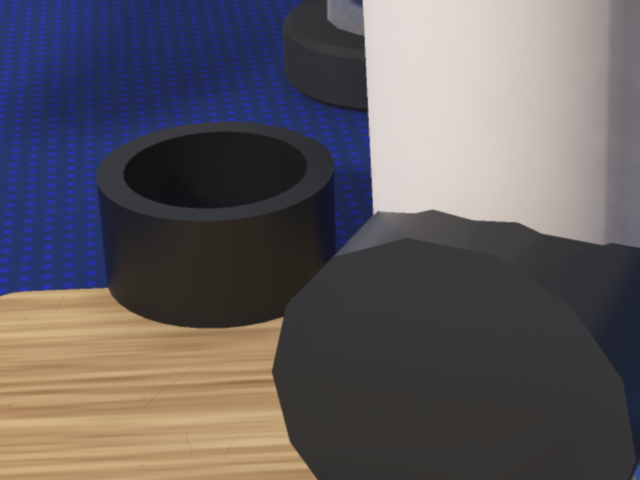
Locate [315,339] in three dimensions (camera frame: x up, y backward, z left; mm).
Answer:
(-21, -333, 1)

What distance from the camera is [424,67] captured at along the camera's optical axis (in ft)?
1.016

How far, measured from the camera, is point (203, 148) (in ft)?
2.211

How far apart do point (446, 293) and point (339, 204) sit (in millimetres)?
405

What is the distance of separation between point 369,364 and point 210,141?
13.97 inches

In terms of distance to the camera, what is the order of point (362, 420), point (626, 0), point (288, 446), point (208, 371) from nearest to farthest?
point (626, 0)
point (362, 420)
point (288, 446)
point (208, 371)

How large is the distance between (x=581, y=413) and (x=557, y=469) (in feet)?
0.051

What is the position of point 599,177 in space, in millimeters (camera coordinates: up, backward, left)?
(13, -316, -57)

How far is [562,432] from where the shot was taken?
1.036 ft

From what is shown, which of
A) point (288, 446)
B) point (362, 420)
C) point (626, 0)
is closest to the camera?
point (626, 0)

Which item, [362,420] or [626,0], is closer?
[626,0]

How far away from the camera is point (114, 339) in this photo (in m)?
0.610

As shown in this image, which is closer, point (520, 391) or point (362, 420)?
point (520, 391)

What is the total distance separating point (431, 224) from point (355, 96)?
49.7 cm

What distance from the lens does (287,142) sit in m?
0.659

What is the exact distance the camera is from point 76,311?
631 mm

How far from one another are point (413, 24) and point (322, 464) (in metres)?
0.103

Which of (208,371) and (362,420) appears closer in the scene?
(362,420)

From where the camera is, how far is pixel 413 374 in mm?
326

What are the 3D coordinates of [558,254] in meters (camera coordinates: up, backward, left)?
(-0.003, -0.314, -0.049)

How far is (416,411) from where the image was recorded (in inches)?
12.98

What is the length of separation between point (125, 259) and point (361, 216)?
0.132 m

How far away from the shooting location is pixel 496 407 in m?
0.320
